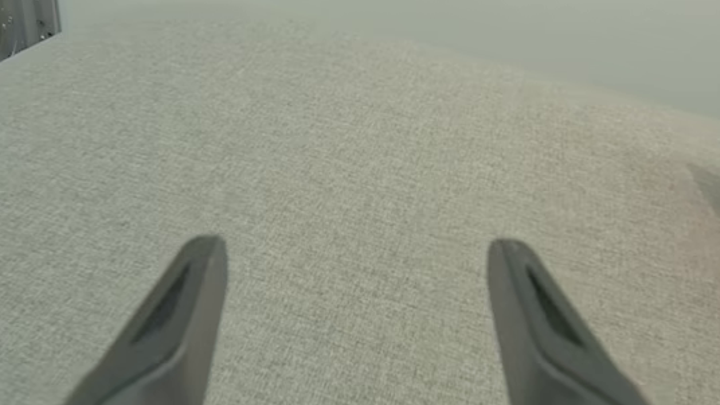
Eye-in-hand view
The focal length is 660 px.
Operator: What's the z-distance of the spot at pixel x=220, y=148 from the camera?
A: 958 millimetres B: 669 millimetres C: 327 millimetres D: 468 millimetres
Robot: C
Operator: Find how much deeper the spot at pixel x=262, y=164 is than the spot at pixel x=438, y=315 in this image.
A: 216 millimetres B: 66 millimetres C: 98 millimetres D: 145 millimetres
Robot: B
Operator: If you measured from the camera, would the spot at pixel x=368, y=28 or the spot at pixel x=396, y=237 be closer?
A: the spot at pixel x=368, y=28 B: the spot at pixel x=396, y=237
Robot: B
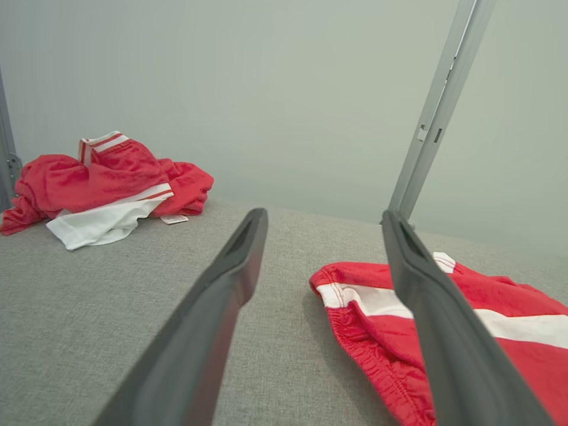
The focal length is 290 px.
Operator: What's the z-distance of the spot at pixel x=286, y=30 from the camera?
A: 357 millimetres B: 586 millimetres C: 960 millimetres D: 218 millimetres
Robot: B
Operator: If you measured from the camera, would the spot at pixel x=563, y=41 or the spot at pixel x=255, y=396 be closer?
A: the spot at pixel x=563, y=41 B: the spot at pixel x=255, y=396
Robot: B
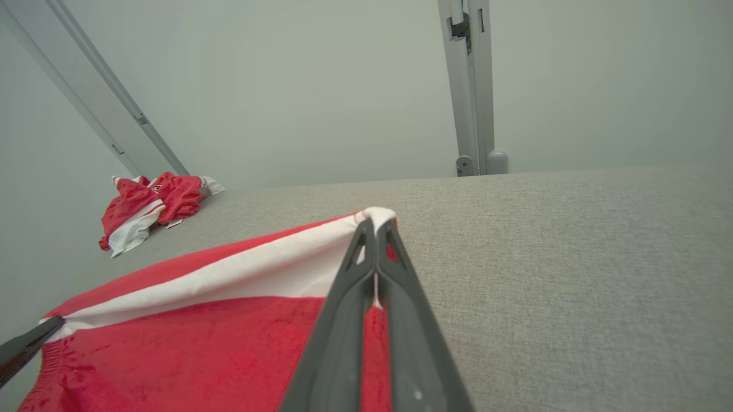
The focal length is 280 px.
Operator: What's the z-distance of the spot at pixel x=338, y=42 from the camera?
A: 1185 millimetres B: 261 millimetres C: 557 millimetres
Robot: C
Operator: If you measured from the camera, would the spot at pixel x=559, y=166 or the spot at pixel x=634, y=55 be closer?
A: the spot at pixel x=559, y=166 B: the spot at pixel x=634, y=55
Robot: B
